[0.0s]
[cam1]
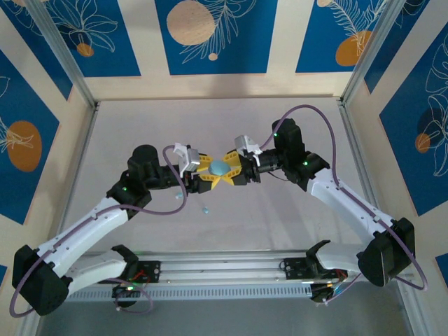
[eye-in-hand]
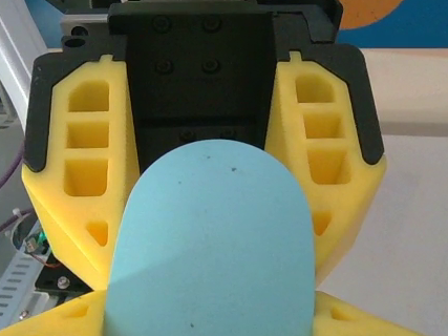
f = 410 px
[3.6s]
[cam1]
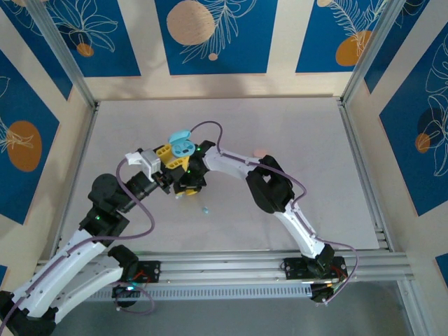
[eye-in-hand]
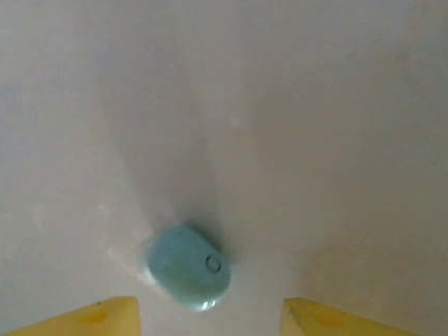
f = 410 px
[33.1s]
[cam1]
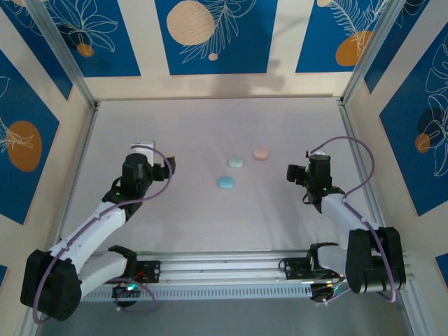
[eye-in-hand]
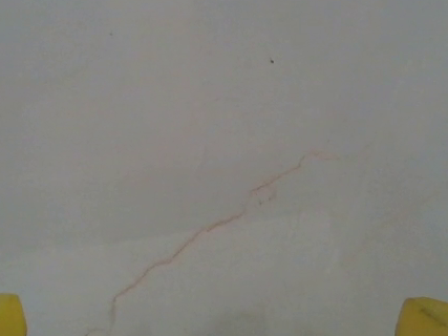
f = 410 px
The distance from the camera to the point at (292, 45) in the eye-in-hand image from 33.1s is 21 cm.
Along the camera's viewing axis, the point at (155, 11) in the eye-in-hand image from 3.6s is 8 cm out.
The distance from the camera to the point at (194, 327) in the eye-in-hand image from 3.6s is 12 cm.
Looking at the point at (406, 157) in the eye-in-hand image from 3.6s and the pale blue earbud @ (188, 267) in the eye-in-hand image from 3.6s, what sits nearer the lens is the point at (406, 157) in the eye-in-hand image from 3.6s.
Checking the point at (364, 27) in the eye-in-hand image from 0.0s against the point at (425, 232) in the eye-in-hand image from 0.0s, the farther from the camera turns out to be the point at (364, 27) in the eye-in-hand image from 0.0s.
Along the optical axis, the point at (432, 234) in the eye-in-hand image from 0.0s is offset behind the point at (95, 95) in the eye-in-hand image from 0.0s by 41 cm.
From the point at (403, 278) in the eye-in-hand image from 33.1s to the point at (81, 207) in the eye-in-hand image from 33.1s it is 14 cm.
